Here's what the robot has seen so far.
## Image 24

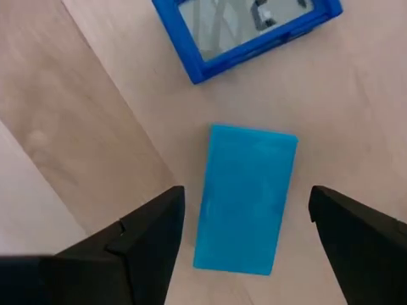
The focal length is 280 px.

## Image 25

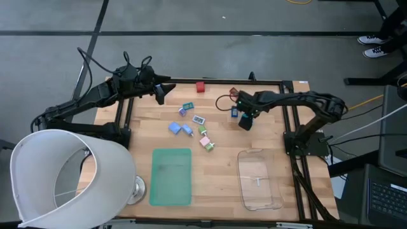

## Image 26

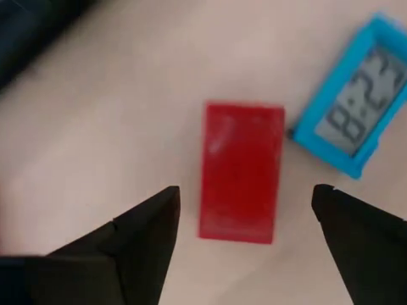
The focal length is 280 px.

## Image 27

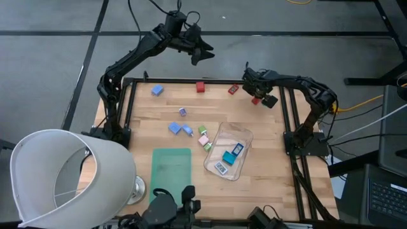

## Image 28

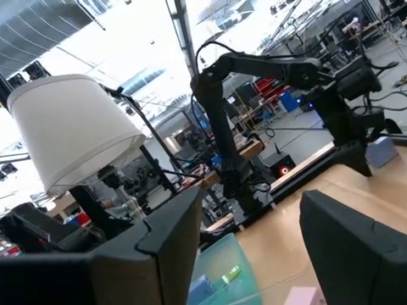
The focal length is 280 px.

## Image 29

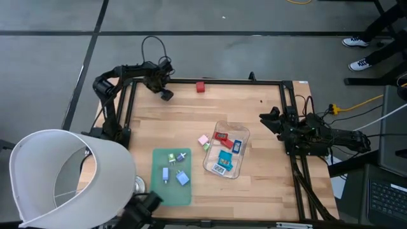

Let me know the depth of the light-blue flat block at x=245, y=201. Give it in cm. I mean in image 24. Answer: ~11.0 cm
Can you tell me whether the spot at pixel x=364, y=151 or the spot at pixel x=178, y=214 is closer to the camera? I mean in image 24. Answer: the spot at pixel x=178, y=214
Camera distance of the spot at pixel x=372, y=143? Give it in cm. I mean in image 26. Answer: ~12.0 cm
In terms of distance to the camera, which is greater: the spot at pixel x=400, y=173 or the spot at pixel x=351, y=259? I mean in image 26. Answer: the spot at pixel x=400, y=173
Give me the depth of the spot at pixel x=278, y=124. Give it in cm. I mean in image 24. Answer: ~11.6 cm
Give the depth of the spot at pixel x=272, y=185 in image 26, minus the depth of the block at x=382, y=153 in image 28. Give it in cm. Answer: -43.9 cm
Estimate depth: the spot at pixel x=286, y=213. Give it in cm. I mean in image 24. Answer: ~12.4 cm
